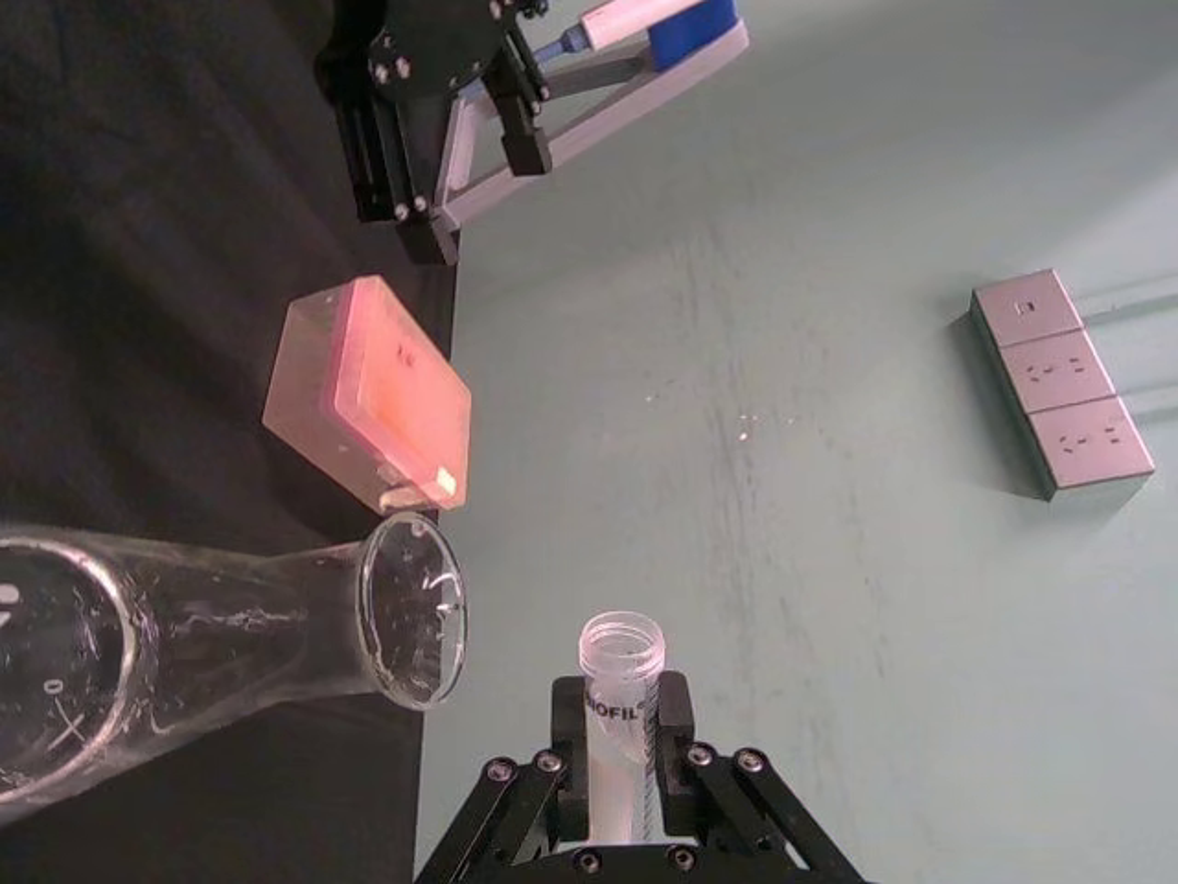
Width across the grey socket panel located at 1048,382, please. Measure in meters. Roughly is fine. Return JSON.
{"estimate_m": 0.10}
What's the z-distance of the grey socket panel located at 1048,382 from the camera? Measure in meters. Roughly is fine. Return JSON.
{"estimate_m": 0.74}
